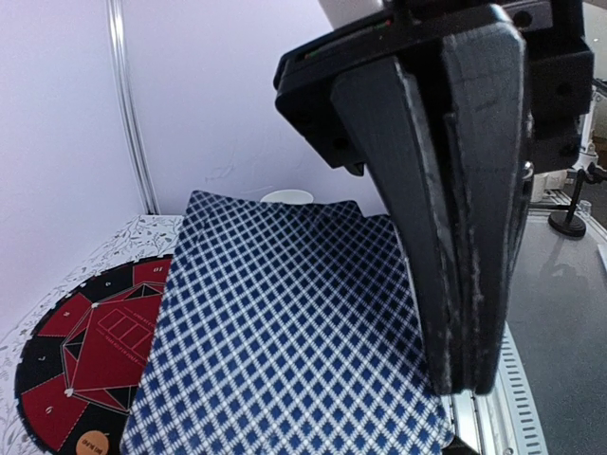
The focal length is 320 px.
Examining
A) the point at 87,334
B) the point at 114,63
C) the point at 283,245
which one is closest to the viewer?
the point at 283,245

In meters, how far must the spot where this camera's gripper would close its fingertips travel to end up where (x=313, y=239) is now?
0.05

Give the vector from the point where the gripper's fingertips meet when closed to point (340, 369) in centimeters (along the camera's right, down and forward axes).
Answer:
(0.8, -2.2, -3.2)

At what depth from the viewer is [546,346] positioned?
358 millimetres

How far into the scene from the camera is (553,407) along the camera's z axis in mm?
273

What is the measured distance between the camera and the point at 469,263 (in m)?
0.06

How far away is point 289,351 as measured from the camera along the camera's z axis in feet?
0.21

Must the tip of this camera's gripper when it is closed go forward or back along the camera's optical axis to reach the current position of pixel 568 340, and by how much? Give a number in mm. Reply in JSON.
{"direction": "forward", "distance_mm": 261}

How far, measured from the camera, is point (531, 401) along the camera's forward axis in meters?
0.29

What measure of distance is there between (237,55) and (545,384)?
85.8cm

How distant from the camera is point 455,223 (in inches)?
2.44

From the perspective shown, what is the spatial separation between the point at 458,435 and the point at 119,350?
481 millimetres

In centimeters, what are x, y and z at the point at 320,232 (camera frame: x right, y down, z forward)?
(0.6, 0.3, 9.8)

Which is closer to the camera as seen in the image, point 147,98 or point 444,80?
point 444,80

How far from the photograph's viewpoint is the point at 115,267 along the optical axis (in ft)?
2.06

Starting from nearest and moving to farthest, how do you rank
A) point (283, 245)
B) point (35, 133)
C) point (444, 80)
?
point (444, 80) < point (283, 245) < point (35, 133)

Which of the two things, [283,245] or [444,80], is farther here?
[283,245]

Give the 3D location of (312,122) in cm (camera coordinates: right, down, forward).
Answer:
(0.4, -3.2, 9.9)

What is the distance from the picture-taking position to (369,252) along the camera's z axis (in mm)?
91

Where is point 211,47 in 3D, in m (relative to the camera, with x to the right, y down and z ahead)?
(-0.213, -0.421, 0.682)

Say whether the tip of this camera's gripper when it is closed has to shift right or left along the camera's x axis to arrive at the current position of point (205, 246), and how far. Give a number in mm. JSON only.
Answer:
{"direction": "left", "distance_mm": 28}

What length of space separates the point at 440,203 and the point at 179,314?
6.4cm

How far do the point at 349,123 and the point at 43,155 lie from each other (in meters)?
0.73

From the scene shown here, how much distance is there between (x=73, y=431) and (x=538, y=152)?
517 mm

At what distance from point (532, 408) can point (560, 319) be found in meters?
0.19

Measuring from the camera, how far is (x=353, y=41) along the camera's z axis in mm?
79

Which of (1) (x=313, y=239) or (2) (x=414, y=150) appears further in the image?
(1) (x=313, y=239)
